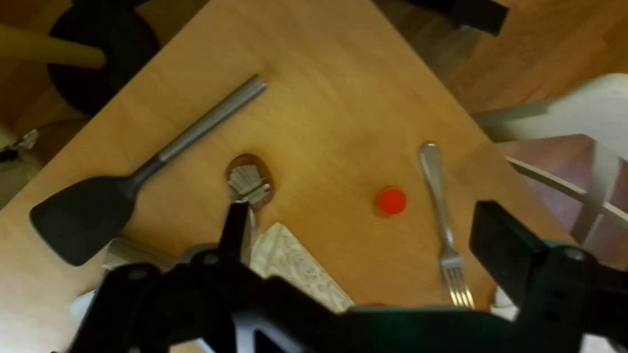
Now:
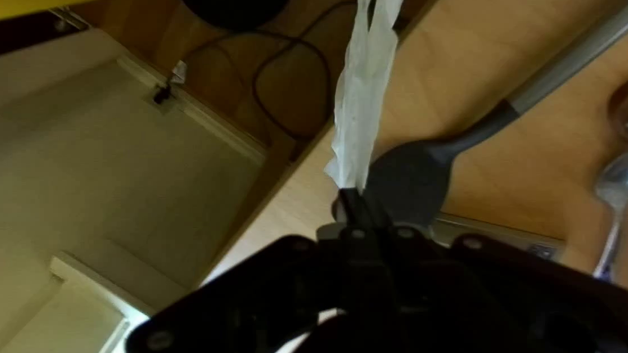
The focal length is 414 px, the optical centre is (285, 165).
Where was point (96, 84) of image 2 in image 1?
out of view
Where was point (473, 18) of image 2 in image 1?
[150, 99]
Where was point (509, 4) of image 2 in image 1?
[170, 95]
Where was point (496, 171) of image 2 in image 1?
[165, 210]
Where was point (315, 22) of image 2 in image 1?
hidden
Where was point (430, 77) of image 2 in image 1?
[123, 132]
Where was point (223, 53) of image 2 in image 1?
hidden
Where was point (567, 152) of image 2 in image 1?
[207, 201]
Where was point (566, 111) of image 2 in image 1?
[205, 171]
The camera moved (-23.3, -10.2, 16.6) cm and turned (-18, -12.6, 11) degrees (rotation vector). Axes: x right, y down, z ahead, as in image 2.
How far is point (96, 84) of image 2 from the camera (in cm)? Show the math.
Same point in image 1: out of view, so can't triangulate
Estimated depth: about 113.9 cm
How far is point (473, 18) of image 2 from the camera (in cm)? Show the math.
Same point in image 1: (150, 99)
Lens distortion: small
Corrected for the turn = (150, 99) rotated by (18, 12.6, -11) degrees = (214, -18)
Parallax in x = 214 - 473 = -259 px
Pixels from centre = 214 - 285 = -71 px
Depth = (focal length * move right - pixels from centre * move ahead) / parallax = (414 * (-23.3) - (-71) * 16.6) / (-259) = (-9646.2 - (-1178.6)) / (-259) = -8467.6 / (-259) = 32.7 cm
